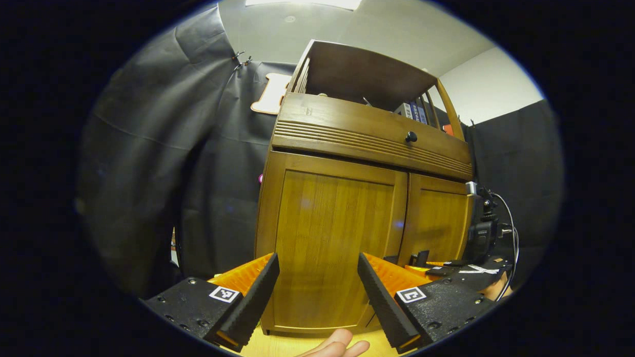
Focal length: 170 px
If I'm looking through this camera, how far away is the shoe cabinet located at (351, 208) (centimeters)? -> 27.2 cm.
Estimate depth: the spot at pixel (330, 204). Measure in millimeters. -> 269 mm.
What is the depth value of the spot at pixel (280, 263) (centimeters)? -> 23.9 cm.
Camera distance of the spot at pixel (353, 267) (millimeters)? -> 254 mm.
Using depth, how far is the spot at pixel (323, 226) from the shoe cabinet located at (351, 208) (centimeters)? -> 5.9 cm.
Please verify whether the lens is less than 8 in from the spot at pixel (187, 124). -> No.
